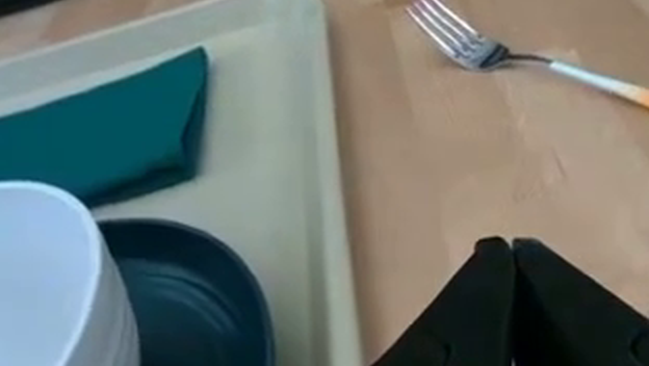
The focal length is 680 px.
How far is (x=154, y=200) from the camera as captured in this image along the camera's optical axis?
1.221 ft

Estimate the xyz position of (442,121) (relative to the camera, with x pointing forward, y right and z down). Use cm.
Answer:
(34.4, 6.1, -3.2)

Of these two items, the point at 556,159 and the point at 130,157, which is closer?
the point at 556,159

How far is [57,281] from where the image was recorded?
0.26m

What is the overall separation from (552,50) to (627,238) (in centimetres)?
14.4

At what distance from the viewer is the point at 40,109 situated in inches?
18.44

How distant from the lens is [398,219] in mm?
303

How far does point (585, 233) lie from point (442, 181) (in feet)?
0.24

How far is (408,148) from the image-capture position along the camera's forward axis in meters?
0.34

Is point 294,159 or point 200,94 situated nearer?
point 294,159

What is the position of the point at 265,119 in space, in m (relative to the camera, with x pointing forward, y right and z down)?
(0.392, -0.031, -0.036)

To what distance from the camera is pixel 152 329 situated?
27.3 centimetres

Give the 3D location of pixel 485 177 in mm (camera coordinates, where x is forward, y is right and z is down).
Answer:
(303, 74, -2)

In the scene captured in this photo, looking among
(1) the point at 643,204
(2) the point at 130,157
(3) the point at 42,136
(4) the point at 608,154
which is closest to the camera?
(1) the point at 643,204

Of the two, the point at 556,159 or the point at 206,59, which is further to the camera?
the point at 206,59

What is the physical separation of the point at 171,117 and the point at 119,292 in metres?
0.19

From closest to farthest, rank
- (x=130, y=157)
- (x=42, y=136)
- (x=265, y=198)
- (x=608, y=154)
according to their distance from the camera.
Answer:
(x=608, y=154), (x=265, y=198), (x=130, y=157), (x=42, y=136)

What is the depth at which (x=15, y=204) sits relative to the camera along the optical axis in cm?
25.7

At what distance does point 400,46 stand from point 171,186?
15.5cm

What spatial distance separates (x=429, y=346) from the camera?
70 mm

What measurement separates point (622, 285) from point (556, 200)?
5.3 cm

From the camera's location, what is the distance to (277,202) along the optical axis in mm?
335
